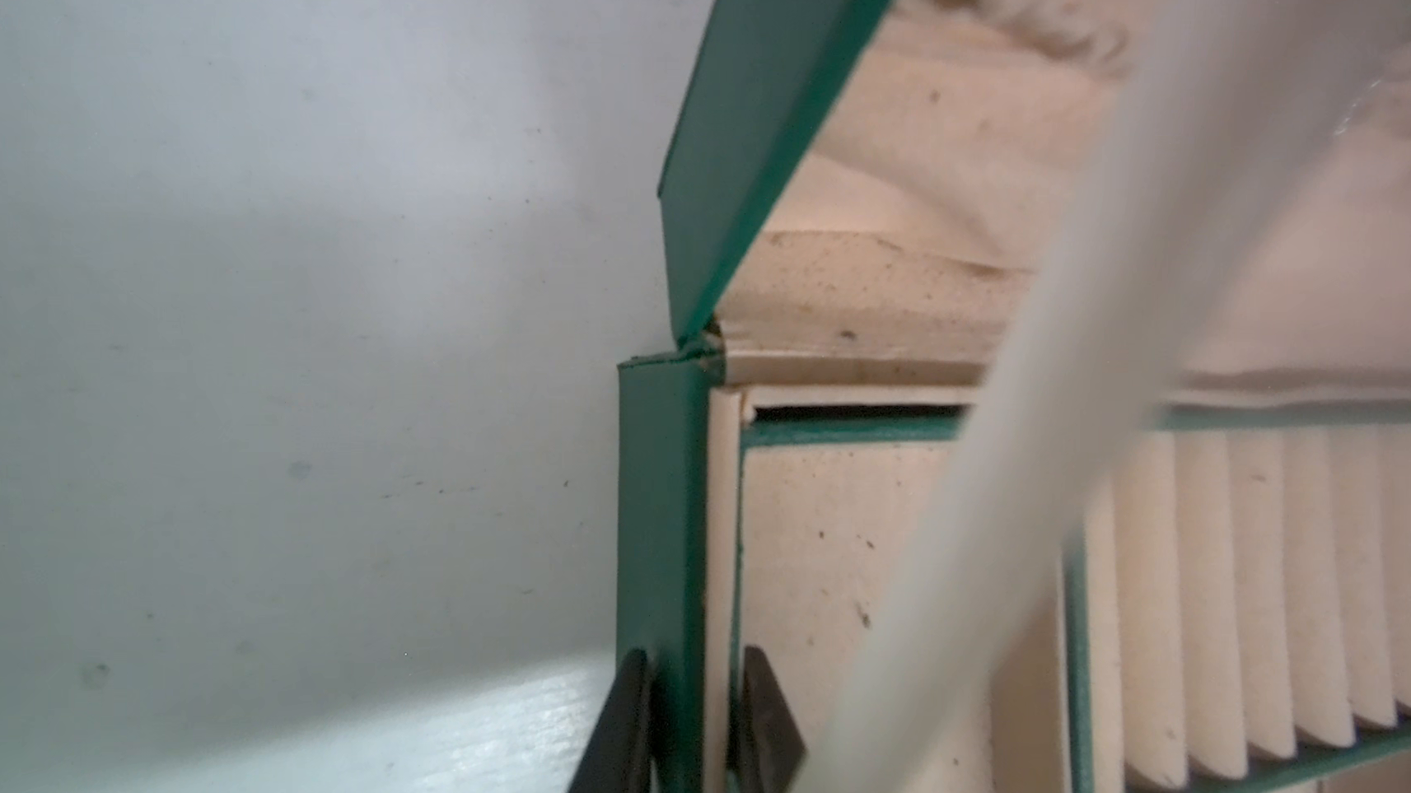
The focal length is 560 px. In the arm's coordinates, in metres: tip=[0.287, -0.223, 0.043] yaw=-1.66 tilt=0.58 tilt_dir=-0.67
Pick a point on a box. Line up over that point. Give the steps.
Box: at (1242, 697)
Going straight down, the gripper lands at: (697, 673)
Error right in the picture ≈ 0.138 m
Error up in the picture ≈ -0.028 m
Picture right, in the arm's axes = (cos(yaw), sin(yaw)) = (cos(-1.66), sin(-1.66)) = (-0.089, -0.996)
Picture up, in the arm's axes = (-sin(yaw), cos(yaw)) = (0.996, -0.089)
Move = error right × picture right + error up × picture up = 0.138 × (-0.089, -0.996) + (-0.028) × (0.996, -0.089) = (-0.040, -0.135) m
New position = tip + move = (0.287, -0.223) + (-0.040, -0.135) = (0.247, -0.358) m
Distance to move = √((-0.040)² + (-0.135)²) = 0.141 m
Lined up before the move (within 0.02 m)? 0.141 ≥ 0.02, so no
